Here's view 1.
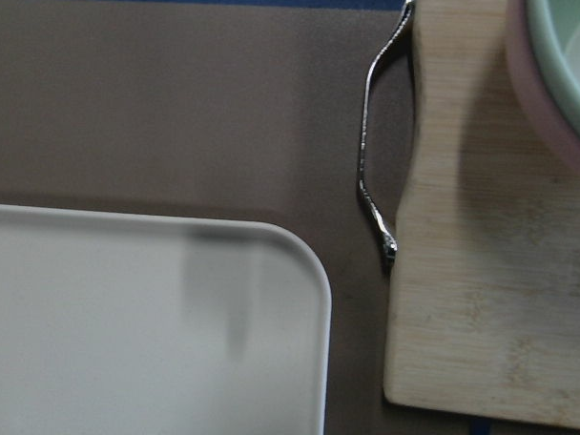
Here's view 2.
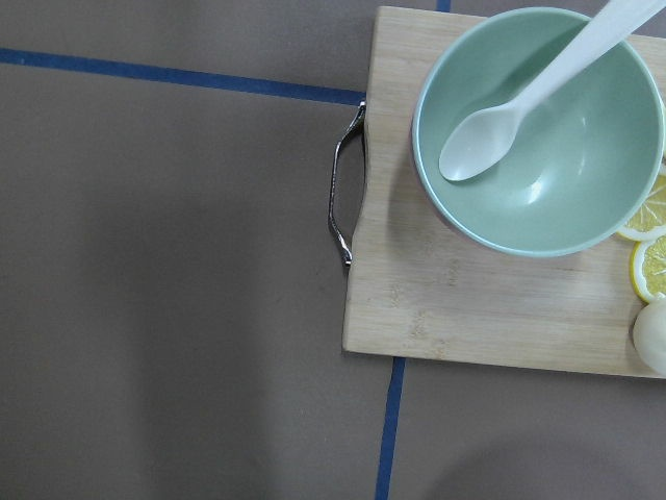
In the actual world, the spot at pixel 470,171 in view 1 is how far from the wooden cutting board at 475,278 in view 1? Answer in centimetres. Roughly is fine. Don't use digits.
Four centimetres
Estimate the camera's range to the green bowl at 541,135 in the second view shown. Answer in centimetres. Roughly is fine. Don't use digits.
Thirty-one centimetres
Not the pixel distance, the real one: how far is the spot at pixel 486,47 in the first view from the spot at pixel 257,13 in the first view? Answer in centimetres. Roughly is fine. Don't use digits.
Ten centimetres
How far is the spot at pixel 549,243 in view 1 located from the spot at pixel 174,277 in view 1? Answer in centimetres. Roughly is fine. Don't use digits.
Seventeen centimetres
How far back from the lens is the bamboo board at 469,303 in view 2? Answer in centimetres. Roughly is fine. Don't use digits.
Thirty-four centimetres
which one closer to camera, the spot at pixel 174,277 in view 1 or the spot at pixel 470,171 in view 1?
The spot at pixel 470,171 in view 1
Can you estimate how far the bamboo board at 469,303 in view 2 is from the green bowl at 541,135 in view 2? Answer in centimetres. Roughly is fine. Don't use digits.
Twelve centimetres
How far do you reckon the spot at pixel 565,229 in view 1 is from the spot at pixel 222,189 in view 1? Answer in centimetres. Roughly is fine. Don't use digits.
Fifteen centimetres
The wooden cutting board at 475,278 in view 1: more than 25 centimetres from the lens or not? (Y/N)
N
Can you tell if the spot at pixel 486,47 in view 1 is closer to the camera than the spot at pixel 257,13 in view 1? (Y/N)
Y
